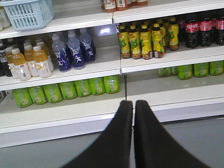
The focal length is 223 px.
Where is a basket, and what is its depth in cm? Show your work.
Position in the image: (28, 12)
Endpoints: (5, 11), (53, 5)
Span in pixels = √((53 − 5)² + (11 − 5)²) = 48 px
Physical span ≈ 25.3 cm
Depth = focal length × physical span / span in pixels = 223 × 25.3 / 48 = 117.5 cm
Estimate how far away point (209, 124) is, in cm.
134.7
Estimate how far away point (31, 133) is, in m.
1.368
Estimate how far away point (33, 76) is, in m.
1.307
